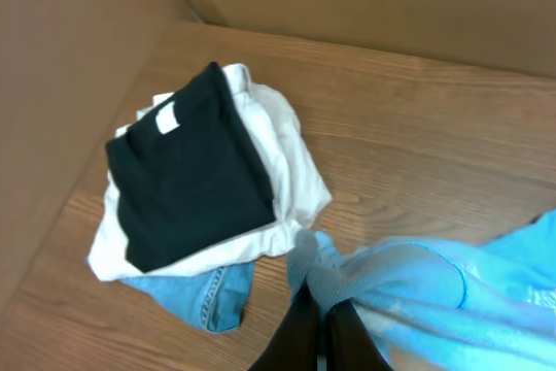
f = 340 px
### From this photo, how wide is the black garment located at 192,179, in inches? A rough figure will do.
About 7in, judging by the image.

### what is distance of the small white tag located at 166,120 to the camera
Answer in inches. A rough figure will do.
Its depth is about 16in.

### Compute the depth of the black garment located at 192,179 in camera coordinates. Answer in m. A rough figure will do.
Around 0.40m.

